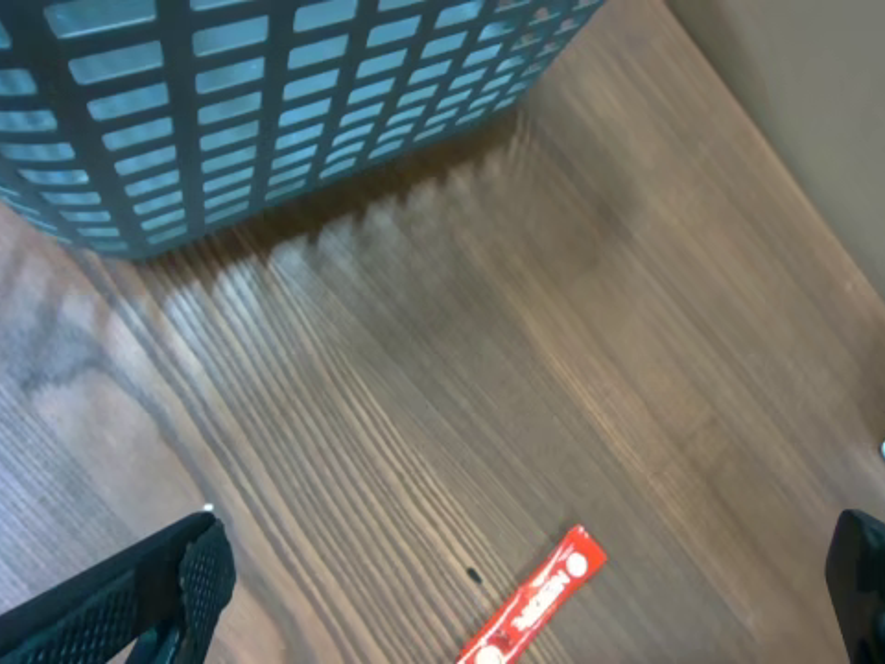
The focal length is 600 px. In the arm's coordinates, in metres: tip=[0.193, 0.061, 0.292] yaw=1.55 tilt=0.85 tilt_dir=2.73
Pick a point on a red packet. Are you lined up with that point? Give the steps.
Red packet: at (576, 559)
Spot straight below the gripper: (324, 529)
Gap right in the image ≈ 0.169 m
Gap up in the image ≈ -0.017 m
Image right, in the arm's axes = (cos(yaw), sin(yaw)) = (cos(1.55), sin(1.55)) = (0.021, 1.000)
Image up, in the arm's axes = (-sin(yaw), cos(yaw)) = (-1.000, 0.021)
Move = gap right · image right + gap up · image up = 0.169 · (0.021, 1.000) + (-0.017) · (-1.000, 0.021) = (0.021, 0.169) m
Goal = tip + move = (0.193, 0.061) + (0.021, 0.169) = (0.214, 0.230) m
Distance to move = √(0.021² + 0.169²) = 0.170 m
Lined up (within 0.02 m)? 0.170 ≥ 0.02, so no
